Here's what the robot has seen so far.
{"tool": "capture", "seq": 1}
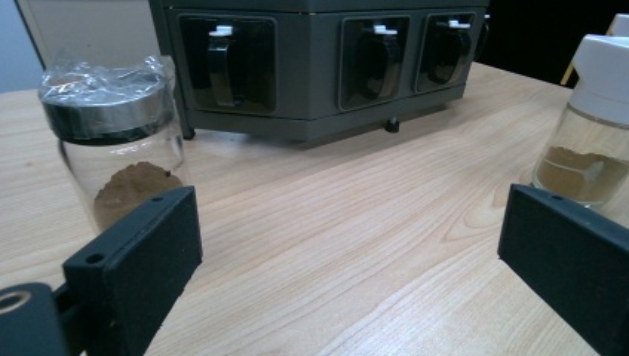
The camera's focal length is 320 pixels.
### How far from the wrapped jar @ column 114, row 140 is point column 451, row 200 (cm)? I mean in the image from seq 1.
About 26.3 cm.

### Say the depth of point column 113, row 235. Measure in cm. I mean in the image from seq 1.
About 6.8 cm.

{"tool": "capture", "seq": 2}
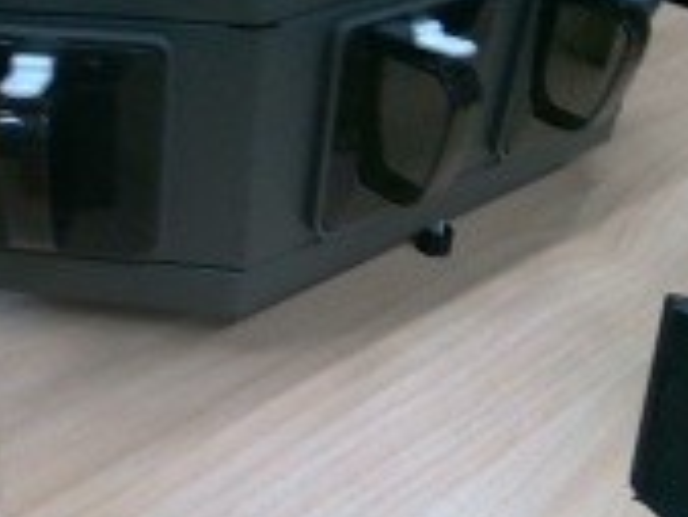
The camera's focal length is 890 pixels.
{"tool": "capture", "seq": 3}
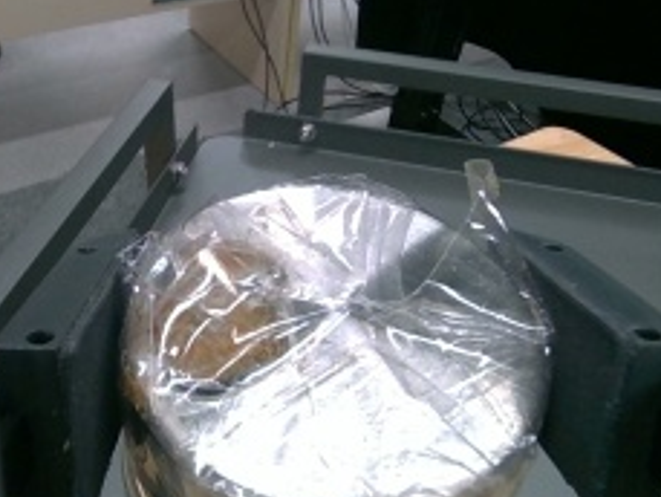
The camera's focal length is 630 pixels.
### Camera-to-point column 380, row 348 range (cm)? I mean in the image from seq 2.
About 33.8 cm.

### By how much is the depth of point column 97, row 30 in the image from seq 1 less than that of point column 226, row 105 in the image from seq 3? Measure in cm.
59.8 cm.

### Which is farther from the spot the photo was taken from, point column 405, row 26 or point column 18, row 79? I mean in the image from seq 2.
Point column 405, row 26.

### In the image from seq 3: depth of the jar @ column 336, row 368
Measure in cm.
About 7.4 cm.

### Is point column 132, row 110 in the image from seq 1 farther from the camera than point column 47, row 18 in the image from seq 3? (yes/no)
No.

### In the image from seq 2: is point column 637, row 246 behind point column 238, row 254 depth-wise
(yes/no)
Yes.

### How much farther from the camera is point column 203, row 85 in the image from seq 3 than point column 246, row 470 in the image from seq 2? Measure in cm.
174.7 cm.

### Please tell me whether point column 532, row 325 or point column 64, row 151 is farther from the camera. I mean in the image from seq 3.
Point column 64, row 151.

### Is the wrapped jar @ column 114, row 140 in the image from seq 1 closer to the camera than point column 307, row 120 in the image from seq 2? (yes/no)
Yes.

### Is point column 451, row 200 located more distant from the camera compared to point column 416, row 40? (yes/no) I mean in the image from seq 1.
No.

